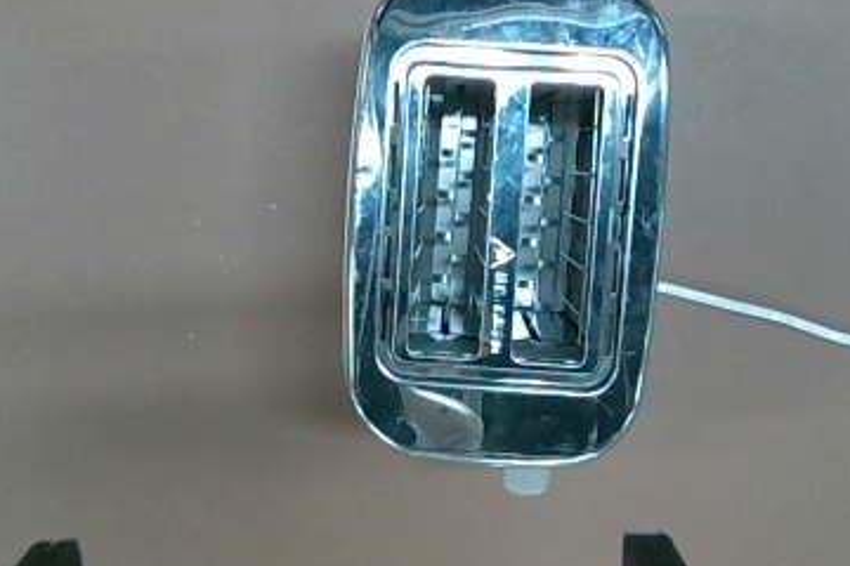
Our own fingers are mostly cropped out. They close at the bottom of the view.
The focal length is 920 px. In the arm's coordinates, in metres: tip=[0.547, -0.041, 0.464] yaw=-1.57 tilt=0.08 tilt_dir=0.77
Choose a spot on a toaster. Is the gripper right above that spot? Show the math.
Toaster: at (508, 241)
Going straight down, the gripper lands at: (421, 304)
Error right in the picture ≈ 0.044 m
Error up in the picture ≈ 0.032 m
Picture right, in the arm's axes = (cos(yaw), sin(yaw)) = (cos(-1.57), sin(-1.57)) = (0.001, -1.000)
Picture up, in the arm's axes = (-sin(yaw), cos(yaw)) = (1.000, 0.001)
Move = error right × picture right + error up × picture up = 0.044 × (0.001, -1.000) + 0.032 × (1.000, 0.001) = (0.032, -0.044) m
Target = tip + move = (0.547, -0.041) + (0.032, -0.044) = (0.579, -0.085) m
Length of the move = √(0.032² + (-0.044)²) = 0.054 m
Lined up (within 0.02 m)? 0.054 ≥ 0.02, so no
